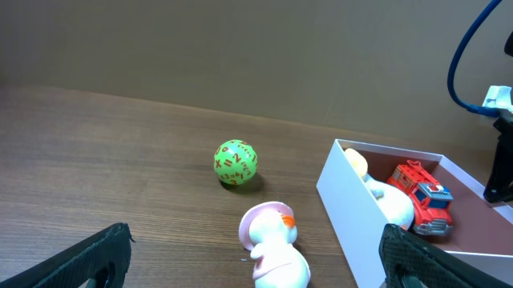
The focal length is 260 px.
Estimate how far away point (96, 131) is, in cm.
43.3
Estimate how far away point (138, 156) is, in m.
0.399
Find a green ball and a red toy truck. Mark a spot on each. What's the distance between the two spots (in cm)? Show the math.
Green ball: at (236, 158), depth ≈ 35.2 cm
Red toy truck: at (430, 195), depth ≈ 34.6 cm
Difference in the image plane ≈ 26.5 cm
Depth difference = 35.2 - 34.6 = 0.6 cm
Straight-line distance = √(difference in the image plane² + depth difference²) = √(26.5² + 0.6²) = 26.5 cm
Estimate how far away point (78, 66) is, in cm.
52.7
